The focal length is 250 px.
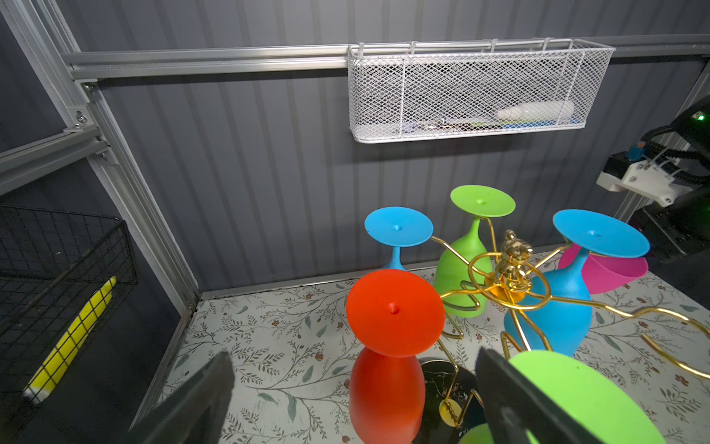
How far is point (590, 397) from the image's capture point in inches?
5.62

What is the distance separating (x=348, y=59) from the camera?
396mm

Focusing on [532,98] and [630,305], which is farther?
[630,305]

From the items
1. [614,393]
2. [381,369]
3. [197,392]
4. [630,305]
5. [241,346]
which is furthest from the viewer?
[630,305]

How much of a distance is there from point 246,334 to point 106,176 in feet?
1.219

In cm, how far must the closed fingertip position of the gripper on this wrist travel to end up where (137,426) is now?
6.3

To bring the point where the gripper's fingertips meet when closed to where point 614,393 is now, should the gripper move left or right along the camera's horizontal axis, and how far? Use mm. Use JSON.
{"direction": "right", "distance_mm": 151}

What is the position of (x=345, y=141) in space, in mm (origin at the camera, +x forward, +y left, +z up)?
(504, 20, 153)

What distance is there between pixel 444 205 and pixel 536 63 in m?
0.312

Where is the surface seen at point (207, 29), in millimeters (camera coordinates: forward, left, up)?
(386, 230, 280)

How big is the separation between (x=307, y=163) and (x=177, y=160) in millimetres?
246

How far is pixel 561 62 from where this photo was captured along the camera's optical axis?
0.363m

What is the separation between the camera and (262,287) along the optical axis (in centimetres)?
63.3

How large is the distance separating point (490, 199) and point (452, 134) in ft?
0.405

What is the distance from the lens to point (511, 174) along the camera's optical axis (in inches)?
23.61

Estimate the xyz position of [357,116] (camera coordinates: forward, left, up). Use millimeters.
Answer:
(391, -3, 156)

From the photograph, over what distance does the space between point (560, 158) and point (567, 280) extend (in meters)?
0.446

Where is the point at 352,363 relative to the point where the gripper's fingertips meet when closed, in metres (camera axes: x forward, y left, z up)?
(0.376, 0.005, -0.198)

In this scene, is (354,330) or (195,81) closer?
(354,330)

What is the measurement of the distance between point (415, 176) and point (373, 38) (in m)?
0.266

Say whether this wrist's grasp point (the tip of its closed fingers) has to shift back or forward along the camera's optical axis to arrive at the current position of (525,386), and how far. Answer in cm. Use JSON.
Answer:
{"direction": "back", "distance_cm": 2.1}

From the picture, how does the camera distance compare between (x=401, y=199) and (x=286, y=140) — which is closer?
(x=286, y=140)

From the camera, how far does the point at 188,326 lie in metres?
0.558

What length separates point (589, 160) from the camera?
610 mm

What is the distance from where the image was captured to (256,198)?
0.539 m

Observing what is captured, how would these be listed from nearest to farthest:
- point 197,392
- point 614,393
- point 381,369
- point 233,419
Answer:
point 197,392
point 614,393
point 381,369
point 233,419

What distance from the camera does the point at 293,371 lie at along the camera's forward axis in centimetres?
46.2
